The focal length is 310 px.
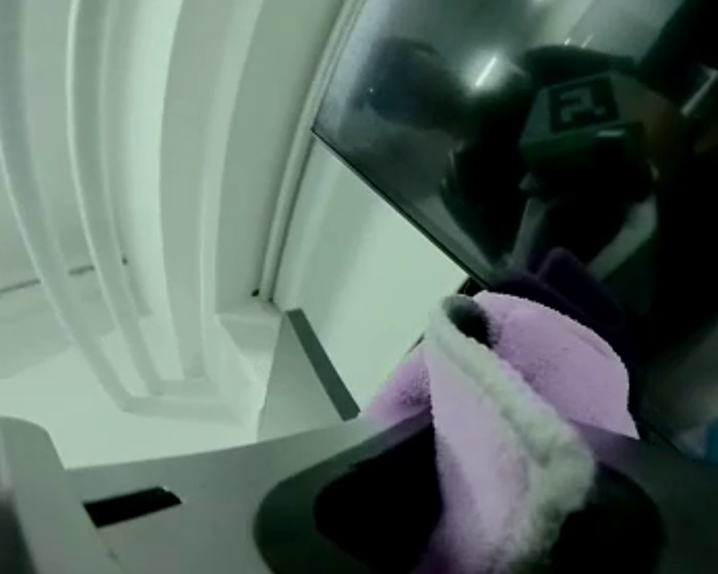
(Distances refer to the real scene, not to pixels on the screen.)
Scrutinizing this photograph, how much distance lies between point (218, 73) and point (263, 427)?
903mm

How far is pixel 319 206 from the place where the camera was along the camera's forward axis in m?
0.96

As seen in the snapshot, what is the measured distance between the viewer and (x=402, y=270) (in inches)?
31.03

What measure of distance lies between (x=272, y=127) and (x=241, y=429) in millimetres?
1730

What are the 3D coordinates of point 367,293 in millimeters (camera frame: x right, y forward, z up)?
(23, 920, -18)

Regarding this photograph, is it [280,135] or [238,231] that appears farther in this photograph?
[238,231]

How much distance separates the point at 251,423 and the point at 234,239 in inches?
40.23

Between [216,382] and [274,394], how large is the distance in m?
1.79

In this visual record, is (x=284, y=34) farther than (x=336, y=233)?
No

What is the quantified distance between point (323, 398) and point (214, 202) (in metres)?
0.91

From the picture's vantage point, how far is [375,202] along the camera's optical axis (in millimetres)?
783

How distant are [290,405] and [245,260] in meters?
1.00

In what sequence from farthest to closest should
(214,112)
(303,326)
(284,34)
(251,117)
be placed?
1. (214,112)
2. (251,117)
3. (284,34)
4. (303,326)

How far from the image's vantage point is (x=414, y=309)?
80.2 centimetres

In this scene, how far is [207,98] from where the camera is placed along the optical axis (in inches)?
33.27

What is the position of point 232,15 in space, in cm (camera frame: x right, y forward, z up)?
(-38.9, 68.0, 68.2)

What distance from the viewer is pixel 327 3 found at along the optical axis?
0.61m

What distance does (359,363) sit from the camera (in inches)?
42.47

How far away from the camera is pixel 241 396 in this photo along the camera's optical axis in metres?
1.55

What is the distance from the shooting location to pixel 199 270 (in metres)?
1.36

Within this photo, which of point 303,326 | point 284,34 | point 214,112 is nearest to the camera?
point 303,326

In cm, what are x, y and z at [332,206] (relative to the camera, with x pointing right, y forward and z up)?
(-8.3, 91.5, 23.0)

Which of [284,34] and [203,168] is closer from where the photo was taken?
[284,34]
